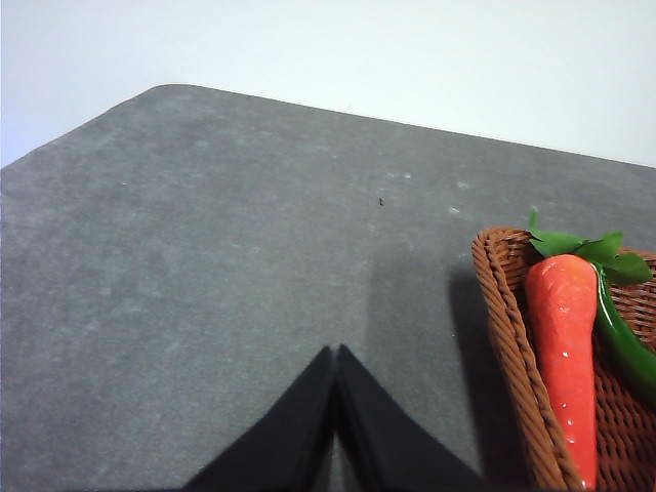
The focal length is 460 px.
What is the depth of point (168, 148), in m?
0.523
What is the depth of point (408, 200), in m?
0.506
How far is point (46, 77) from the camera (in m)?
0.747
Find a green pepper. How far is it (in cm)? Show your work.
Location: (633, 361)
Edge pixels: (604, 348), (631, 331)
Span in pixels = √((631 − 604)² + (348 − 331)²) = 32 px
True span ≈ 1.9 cm
Depth = focal length × true span / span in pixels = 460 × 1.9 / 32 = 27.3 cm
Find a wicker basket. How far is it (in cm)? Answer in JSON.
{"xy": [504, 253], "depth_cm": 31.9}
